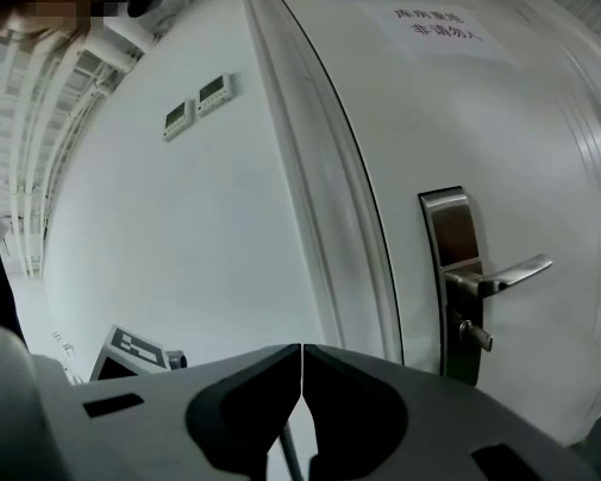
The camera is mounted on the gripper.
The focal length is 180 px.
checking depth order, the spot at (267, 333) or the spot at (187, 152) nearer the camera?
Pretty sure it's the spot at (267, 333).
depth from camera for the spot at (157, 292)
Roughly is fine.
35 centimeters from the camera.
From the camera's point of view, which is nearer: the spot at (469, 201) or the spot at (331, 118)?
The spot at (469, 201) is closest.
